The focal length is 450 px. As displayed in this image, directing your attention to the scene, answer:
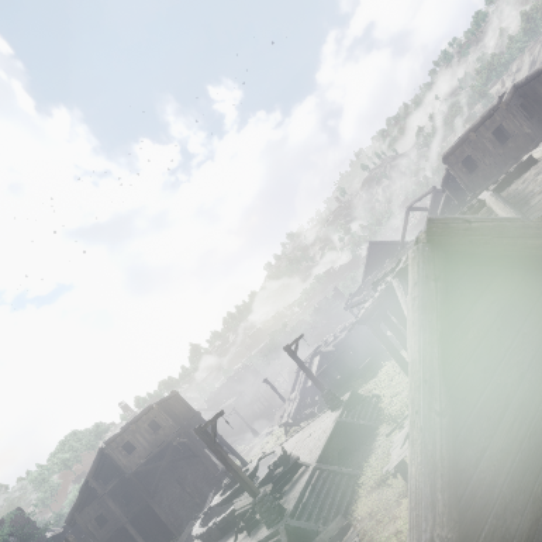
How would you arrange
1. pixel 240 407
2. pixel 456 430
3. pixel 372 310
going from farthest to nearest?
pixel 240 407 > pixel 372 310 > pixel 456 430

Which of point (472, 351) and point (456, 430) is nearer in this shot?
point (456, 430)

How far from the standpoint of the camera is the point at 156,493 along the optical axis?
35948 millimetres

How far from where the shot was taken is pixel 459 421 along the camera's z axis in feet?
14.8

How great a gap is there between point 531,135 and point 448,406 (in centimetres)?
2337

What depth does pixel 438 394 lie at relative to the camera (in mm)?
4254

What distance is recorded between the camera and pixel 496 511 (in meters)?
4.14

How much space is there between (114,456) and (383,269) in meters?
30.3

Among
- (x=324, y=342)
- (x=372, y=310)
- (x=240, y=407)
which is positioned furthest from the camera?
(x=240, y=407)

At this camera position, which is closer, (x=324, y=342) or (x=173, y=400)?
(x=173, y=400)

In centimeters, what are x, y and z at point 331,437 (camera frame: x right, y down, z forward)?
(305, 831, 2150)

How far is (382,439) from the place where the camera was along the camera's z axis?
20115 mm

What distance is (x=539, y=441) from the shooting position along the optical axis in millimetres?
4812

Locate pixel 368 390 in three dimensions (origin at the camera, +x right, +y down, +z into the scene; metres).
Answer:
(6.98, 8.61, 30.85)

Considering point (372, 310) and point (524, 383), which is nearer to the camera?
point (524, 383)

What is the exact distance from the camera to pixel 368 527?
46.5ft

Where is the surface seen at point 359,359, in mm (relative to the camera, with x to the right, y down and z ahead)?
(7755, 7785, 37761)

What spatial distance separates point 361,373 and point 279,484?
1814 cm

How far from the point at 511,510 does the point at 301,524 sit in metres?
13.2

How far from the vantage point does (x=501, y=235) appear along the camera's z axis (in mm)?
5049

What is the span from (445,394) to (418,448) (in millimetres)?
613

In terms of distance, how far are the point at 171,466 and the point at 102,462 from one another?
7.27 m

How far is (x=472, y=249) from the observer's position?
17.3 feet
